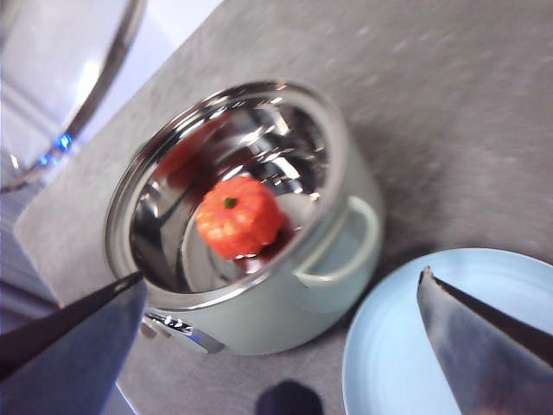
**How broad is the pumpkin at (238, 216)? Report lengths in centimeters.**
7

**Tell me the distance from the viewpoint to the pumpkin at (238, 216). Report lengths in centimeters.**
34

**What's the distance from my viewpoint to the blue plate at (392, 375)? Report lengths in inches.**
2

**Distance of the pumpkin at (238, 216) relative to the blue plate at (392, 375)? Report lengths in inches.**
12

